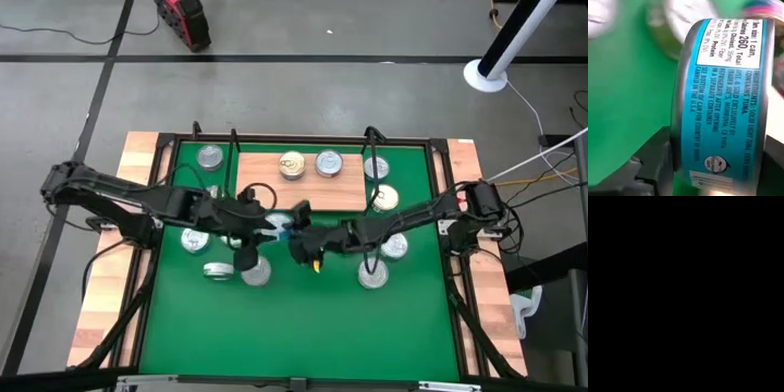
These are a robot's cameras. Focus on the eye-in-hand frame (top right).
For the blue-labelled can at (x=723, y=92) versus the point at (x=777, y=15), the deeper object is the point at (x=777, y=15).
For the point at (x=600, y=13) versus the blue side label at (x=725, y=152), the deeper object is the point at (x=600, y=13).
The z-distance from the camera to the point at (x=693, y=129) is 8.8 centimetres.
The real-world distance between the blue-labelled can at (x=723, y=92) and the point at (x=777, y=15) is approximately 26.9 centimetres.
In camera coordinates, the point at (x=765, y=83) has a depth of 8.3 centimetres.
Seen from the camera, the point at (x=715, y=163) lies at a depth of 9.0 centimetres.
